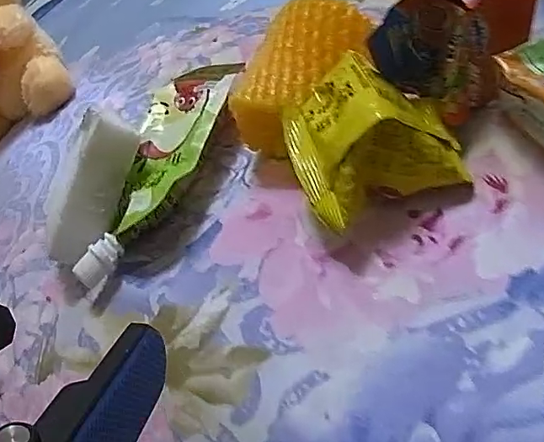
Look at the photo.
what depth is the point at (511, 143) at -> 20 cm
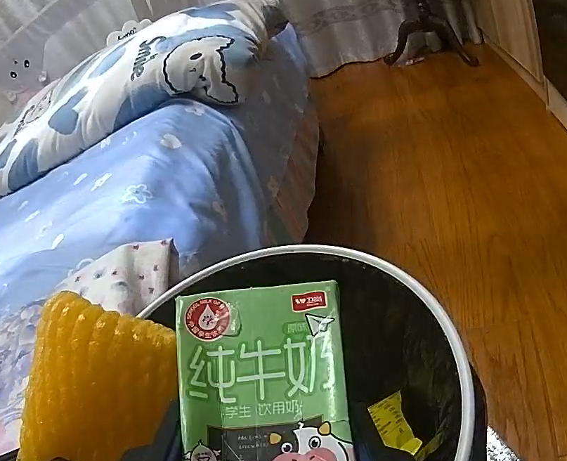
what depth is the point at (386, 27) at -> 200 cm
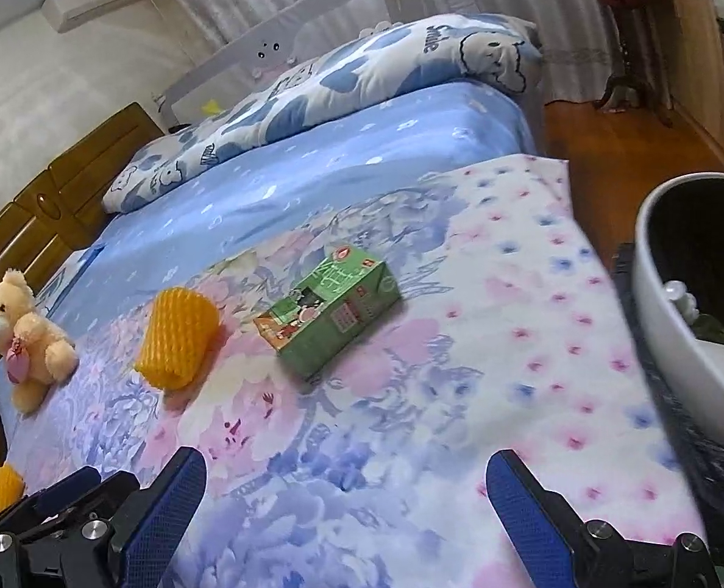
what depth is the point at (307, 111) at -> 95 cm
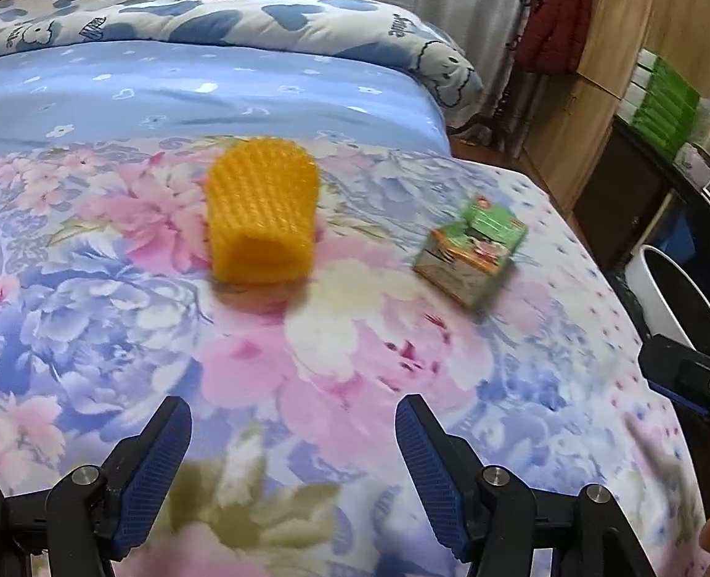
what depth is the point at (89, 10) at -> 78 cm
